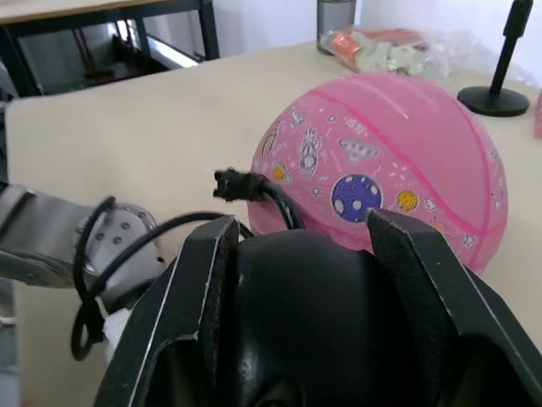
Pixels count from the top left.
1. From the camera, how far is the point at (x=106, y=231) (millimeters)?
248 mm
2. hey which is further back, the point at (x=256, y=154) or the point at (x=411, y=192)
the point at (x=256, y=154)
3. Please verify whether the lens is less than 200 mm from the point at (x=2, y=372). Reply YES or NO.
NO
